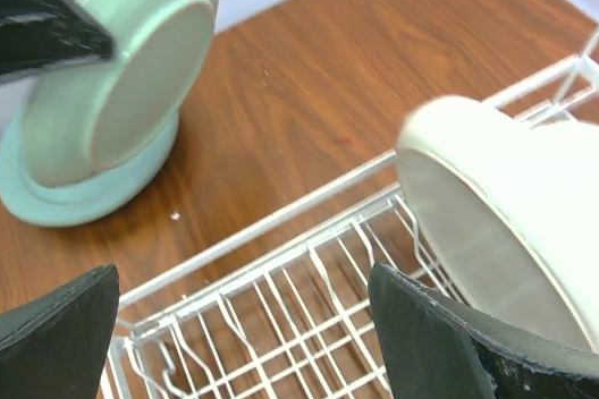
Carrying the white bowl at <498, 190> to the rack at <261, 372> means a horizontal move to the left in the frame.
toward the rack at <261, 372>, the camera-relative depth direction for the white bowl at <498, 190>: farther
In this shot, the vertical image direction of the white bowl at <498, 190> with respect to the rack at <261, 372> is up.
